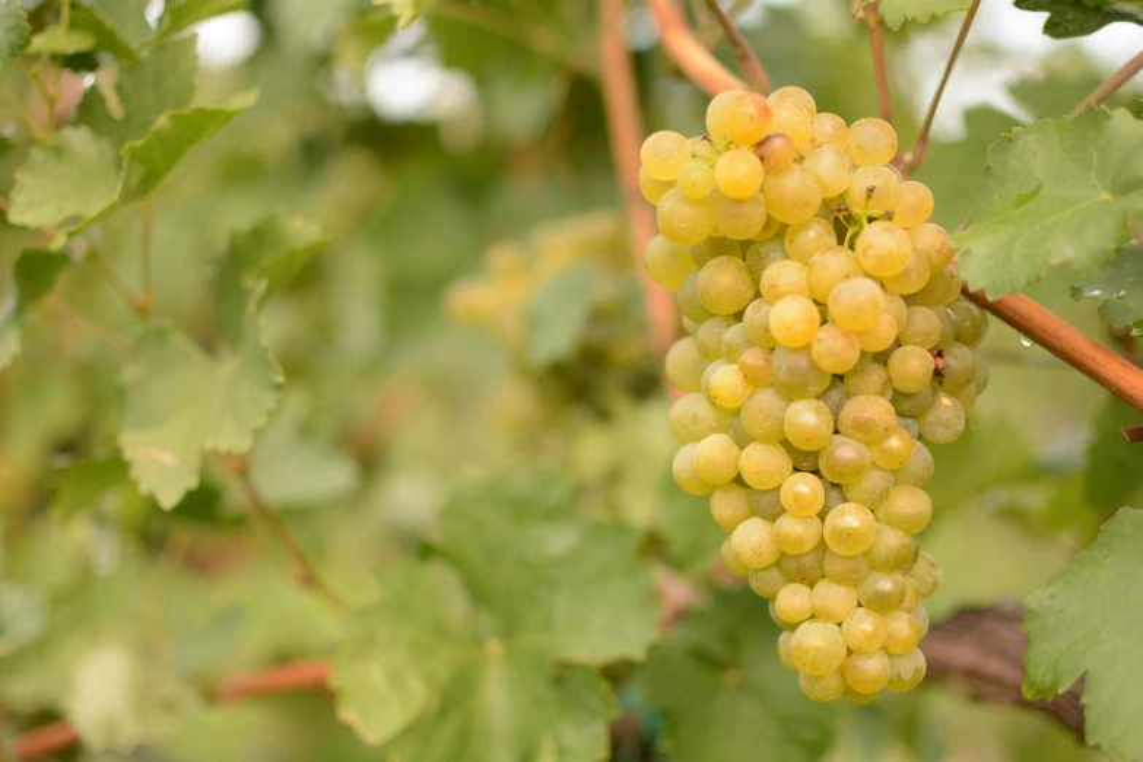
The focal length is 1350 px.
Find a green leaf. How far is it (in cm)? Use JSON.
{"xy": [459, 682], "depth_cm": 49.9}
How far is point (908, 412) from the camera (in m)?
0.358
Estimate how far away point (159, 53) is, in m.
0.432
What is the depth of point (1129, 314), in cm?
35.8
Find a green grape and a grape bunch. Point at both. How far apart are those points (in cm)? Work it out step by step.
Green grape: pixel (739, 117), depth ≈ 34.1 cm
Grape bunch: pixel (815, 372), depth ≈ 34.4 cm
Offset in the image plane ≈ 6.7 cm
Depth offset = 34.4 − 34.1 = 0.3 cm
Distance = √(offset in the image plane² + depth offset²) = √(6.7² + 0.3²) = 6.7 cm
